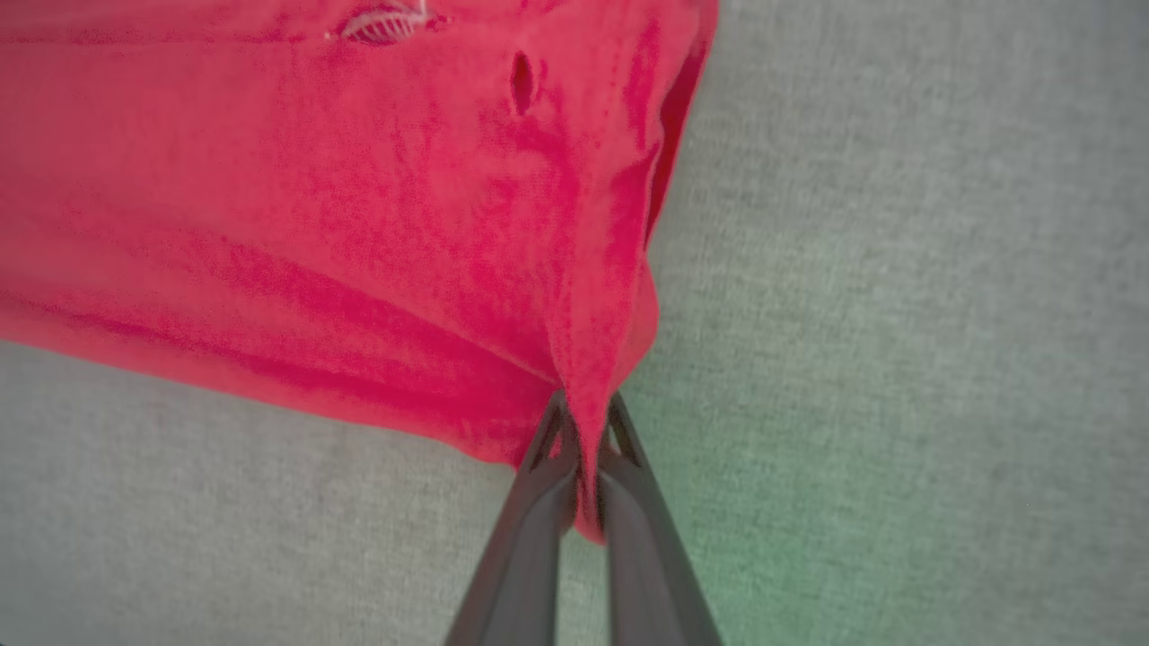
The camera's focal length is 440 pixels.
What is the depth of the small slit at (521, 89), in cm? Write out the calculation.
Real size ≈ 1.2 cm
Opposite edges: (521, 53), (521, 111)
Apparent size = 111 − 53 = 58 px
Depth = focal length × real size / apparent size = 440 × 1.2 / 58 = 9.1 cm
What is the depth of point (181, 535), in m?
0.12
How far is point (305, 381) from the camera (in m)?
0.11
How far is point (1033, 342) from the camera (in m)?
0.09
